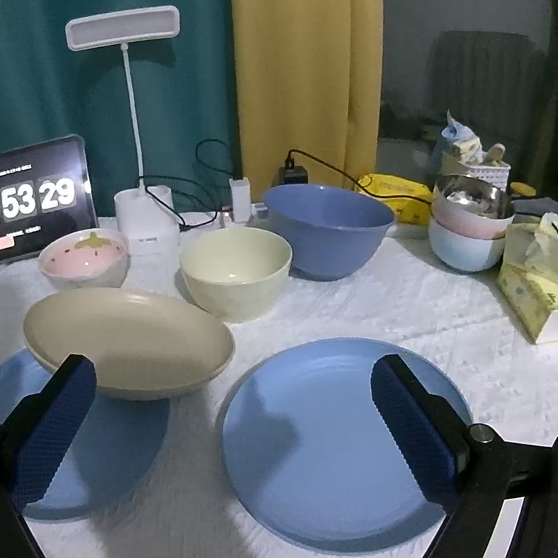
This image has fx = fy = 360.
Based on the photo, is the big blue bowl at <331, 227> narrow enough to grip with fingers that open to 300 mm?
Yes

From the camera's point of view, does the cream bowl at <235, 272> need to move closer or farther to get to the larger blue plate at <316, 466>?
Closer

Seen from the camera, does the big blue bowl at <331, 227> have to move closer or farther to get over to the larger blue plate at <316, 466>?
Closer

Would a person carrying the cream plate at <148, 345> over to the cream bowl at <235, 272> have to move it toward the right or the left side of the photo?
Right

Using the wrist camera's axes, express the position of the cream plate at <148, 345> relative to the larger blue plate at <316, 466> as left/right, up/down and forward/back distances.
Left 144 mm / up 60 mm / forward 123 mm

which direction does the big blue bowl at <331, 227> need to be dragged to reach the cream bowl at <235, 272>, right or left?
Left

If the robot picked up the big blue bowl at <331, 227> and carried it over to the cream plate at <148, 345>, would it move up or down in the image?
Down

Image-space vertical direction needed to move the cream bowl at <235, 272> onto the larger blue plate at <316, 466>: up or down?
Down

